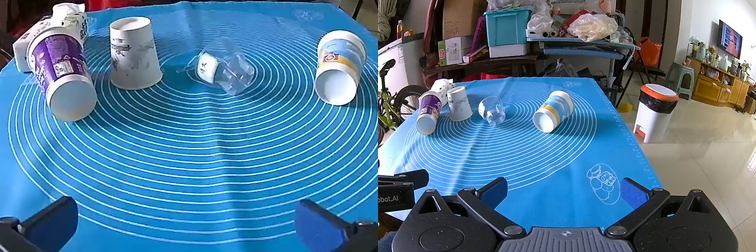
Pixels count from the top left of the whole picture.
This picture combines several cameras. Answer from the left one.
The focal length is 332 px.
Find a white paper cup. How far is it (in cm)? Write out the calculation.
Pixel: (134, 58)
Endpoints: (126, 17), (138, 89)
Span in pixels = sqrt((138 - 126)**2 + (89 - 17)**2) = 73 px
True span ~ 9.1 cm
Distance from the camera = focal length * true span / span in pixels = 332 * 9.1 / 73 = 41.4 cm
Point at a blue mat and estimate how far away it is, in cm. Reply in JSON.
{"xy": [188, 151], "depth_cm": 30.3}
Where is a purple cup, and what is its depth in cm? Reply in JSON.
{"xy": [61, 73], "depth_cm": 32.5}
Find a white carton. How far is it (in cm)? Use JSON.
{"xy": [55, 27], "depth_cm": 38.8}
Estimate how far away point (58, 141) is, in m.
0.321
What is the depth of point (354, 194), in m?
0.249
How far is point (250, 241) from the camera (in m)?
0.222
